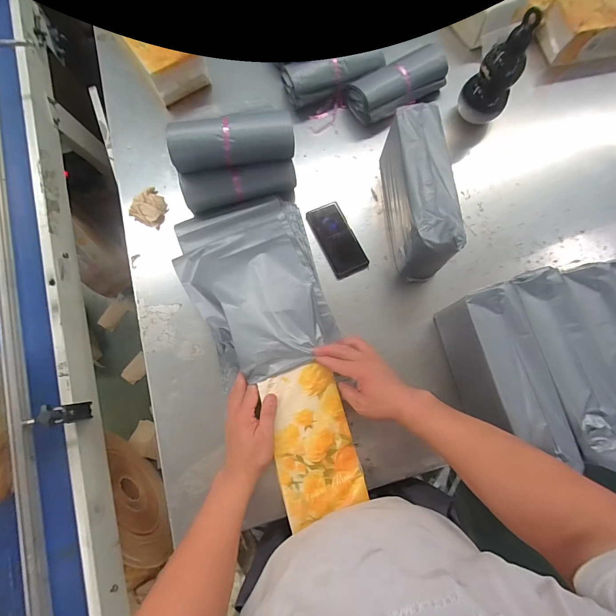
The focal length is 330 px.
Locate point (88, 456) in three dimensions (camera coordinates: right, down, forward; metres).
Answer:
(-0.519, 0.351, 0.786)

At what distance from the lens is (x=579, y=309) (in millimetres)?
556

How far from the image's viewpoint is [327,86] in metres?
0.790

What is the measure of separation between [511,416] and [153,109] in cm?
99.8

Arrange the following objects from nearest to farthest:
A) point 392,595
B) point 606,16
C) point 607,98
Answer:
point 392,595 < point 606,16 < point 607,98

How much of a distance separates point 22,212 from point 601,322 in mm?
1251

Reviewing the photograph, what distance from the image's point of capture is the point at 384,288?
2.359 feet

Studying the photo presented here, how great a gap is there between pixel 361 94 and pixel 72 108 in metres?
1.055

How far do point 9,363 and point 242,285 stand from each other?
534 mm

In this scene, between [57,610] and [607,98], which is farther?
[607,98]

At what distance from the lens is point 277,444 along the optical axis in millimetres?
534

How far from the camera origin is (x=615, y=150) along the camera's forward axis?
2.748ft

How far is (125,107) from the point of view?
814 millimetres

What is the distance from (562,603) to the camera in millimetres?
217

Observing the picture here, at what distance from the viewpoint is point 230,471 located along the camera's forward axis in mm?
487

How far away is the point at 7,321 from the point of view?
0.708 m

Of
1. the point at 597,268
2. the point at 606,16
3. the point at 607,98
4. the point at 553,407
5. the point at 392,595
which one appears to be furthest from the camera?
the point at 607,98

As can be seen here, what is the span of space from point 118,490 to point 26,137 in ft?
3.464

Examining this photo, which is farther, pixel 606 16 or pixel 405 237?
pixel 606 16

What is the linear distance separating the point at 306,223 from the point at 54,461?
2.475ft

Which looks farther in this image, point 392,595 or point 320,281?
point 320,281

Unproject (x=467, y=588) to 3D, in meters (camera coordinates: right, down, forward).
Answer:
(0.115, 0.202, 0.240)

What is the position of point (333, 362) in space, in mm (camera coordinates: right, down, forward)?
(41, 87, 534)
